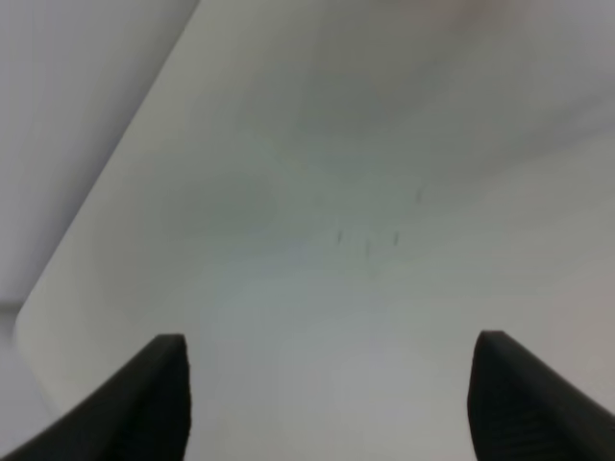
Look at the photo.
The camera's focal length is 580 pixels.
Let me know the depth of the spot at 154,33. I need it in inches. 20.2 inches
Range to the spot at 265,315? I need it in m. 0.418 metres
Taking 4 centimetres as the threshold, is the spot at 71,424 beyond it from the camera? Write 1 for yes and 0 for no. 1
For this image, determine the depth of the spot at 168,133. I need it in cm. 50.5 centimetres
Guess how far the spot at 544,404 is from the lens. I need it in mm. 91 millimetres
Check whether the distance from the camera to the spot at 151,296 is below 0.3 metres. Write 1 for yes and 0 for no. 0
